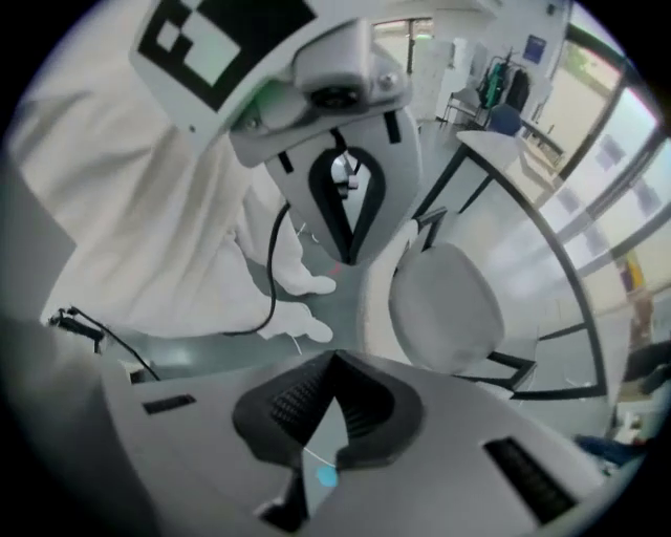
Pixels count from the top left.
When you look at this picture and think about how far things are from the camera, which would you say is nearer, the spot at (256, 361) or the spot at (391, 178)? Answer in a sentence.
It's the spot at (391, 178).
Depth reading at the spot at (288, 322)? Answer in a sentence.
That's 702 mm.
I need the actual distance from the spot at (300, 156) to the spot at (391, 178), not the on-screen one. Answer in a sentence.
I get 93 mm.
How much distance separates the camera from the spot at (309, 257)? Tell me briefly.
Looks like 1065 mm.
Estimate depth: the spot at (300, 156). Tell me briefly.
About 135 mm.
